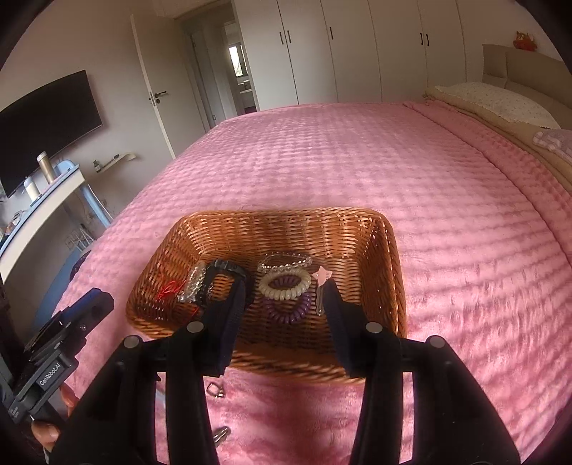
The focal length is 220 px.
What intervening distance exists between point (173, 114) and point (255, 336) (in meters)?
2.506

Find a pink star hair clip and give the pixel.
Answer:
(319,282)

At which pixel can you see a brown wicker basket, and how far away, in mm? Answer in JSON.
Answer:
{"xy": [389, 272], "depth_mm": 181}

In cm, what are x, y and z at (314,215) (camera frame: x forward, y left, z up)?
(26.8, -3.5, 2.0)

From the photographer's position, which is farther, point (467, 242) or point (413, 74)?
point (413, 74)

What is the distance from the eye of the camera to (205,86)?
3.024m

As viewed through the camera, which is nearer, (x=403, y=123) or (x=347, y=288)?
(x=347, y=288)

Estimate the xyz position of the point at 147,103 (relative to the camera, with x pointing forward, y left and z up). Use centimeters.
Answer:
(155.4, 133.6, 124.6)

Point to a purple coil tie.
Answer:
(286, 309)

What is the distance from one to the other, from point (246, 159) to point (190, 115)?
2327 millimetres

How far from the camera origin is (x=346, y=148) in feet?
1.775

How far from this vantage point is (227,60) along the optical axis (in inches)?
113.00

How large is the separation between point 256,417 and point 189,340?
0.157m

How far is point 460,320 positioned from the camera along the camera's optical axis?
176 mm

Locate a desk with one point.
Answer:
(39,210)

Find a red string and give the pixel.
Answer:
(168, 288)

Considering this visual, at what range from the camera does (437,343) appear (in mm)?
63

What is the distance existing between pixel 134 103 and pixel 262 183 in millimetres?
1961

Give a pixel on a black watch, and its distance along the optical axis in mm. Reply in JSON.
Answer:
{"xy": [226, 272], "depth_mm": 231}

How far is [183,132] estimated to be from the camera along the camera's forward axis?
84.54 inches

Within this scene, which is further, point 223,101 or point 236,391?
point 223,101

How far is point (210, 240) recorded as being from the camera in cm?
32.3

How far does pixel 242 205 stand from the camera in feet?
1.345
